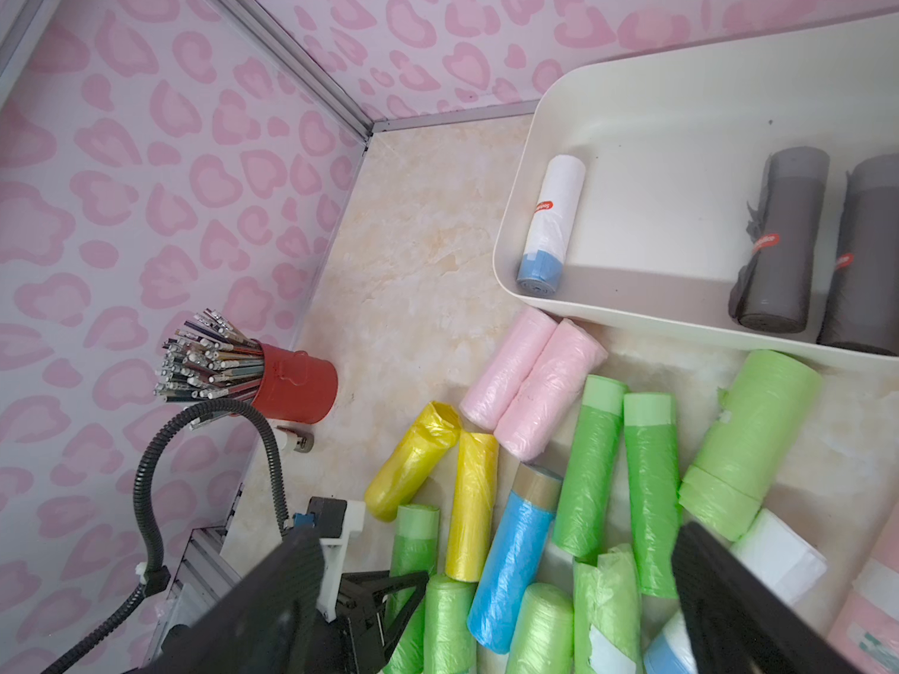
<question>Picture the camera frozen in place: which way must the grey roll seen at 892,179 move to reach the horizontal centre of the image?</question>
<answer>Left.</answer>
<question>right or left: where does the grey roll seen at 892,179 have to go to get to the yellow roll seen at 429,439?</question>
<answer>Left.</answer>
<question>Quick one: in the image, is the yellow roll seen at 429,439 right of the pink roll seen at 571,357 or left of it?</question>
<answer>Left.</answer>
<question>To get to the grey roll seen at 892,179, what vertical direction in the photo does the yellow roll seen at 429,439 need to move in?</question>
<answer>Up.</answer>
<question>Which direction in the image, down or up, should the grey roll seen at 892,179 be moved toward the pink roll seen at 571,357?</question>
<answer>Down.</answer>
